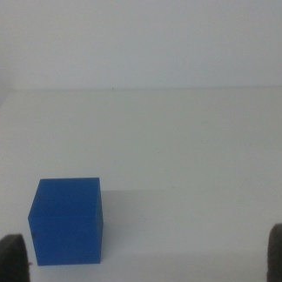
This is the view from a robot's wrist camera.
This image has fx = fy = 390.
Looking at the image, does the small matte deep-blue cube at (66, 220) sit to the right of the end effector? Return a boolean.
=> false
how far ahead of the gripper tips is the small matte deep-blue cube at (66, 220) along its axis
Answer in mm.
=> ~162 mm
